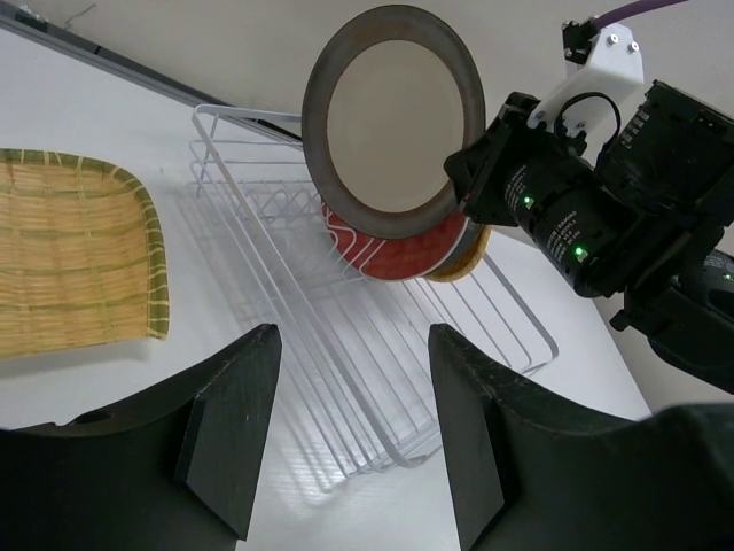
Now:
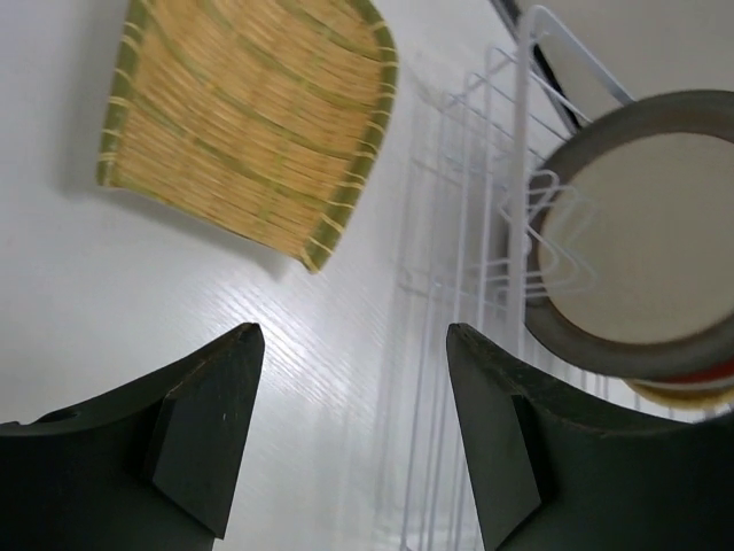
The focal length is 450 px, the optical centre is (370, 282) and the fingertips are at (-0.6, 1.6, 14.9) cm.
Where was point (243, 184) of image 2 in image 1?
[81, 314]
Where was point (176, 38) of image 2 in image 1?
out of view
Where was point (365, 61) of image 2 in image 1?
[120, 196]
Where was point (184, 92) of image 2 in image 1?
[4, 284]
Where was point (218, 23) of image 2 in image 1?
[1, 232]
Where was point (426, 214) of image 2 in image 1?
[228, 265]
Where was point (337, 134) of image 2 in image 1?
[130, 250]
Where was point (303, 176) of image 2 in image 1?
[121, 287]
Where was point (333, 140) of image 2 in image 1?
[129, 255]
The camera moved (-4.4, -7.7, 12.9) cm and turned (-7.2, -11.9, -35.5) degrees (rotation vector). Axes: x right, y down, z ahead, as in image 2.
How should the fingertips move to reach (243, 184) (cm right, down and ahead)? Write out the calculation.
In image 1: (81, 314)
Lens distortion: small
Without the rotation = (81, 314) rotated by (7.2, 11.9, 35.5) degrees = (237, 127)
Parallax in y = 127 - 184 = -57 px
Pixels from centre = 127 - 282 = -155 px
Depth = (focal length × move down - pixels from centre × move ahead) / parallax = (450 × (-7.7) - (-155) × 12.9) / (-57) = (-3465 - (-1999.5)) / (-57) = -1465.5 / (-57) = 25.7 cm
Right of the camera = (x - centre x) × depth / focal length = (243 - 370) × 25.7 / 450 = -7.3 cm
Down from the camera = (y - centre y) × depth / focal length = (184 - 282) × 25.7 / 450 = -5.6 cm
Offset = (right, down, depth) - fingertips = (-7.3, -5.6, 25.7) - (-0.6, 1.6, 14.9) = (-6.7, -7.2, 10.8) cm
Between the fingers? no
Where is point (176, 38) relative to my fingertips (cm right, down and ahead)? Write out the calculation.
In image 1: out of view, so can't triangulate
Depth ≈ 24.7 cm
Right of the camera ≈ -10.8 cm
Down from the camera ≈ -13.5 cm
Offset = (right, down, depth) - fingertips = (-10.8, -13.5, 24.7) - (-0.6, 1.6, 14.9) = (-10.2, -15.1, 9.8) cm
Between the fingers? no
